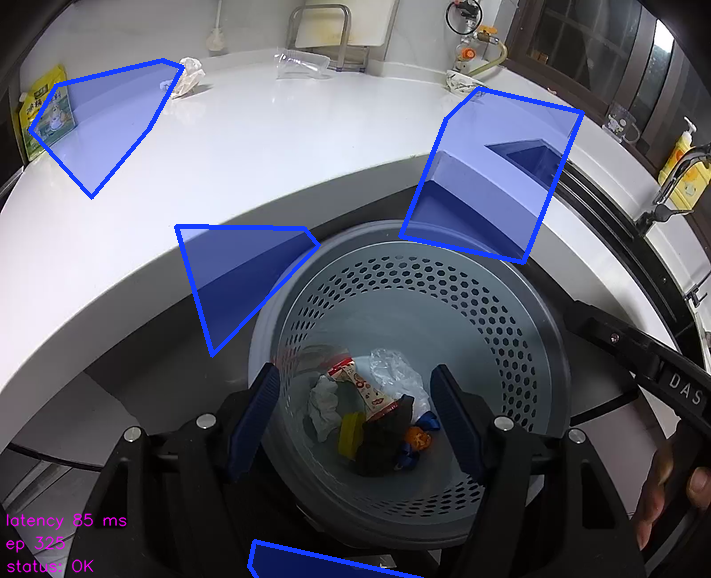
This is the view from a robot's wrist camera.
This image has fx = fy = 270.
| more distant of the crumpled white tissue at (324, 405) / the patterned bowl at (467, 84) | patterned bowl |
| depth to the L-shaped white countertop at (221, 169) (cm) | 14.7 |
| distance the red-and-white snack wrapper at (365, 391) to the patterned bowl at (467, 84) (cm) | 69.1 |
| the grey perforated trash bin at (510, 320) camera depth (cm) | 25.4 |
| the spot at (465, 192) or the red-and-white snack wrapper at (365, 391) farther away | red-and-white snack wrapper at (365, 391) |
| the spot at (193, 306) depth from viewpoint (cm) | 15.8 |
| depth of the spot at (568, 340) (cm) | 21.6 |
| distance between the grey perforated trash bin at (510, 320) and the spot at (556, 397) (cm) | 9.7 |
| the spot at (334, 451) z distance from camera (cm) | 32.3 |
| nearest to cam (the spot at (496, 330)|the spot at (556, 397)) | spot at (556, 397) |
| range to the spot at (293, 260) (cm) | 20.9 |
